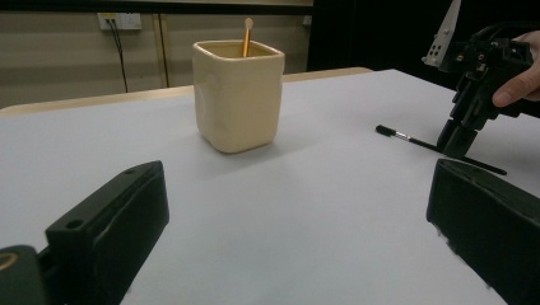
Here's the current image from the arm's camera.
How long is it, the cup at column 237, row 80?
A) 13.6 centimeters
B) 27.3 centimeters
A

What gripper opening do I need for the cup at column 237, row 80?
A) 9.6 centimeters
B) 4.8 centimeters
A

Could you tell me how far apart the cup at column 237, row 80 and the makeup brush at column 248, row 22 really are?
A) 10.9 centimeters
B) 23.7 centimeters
A

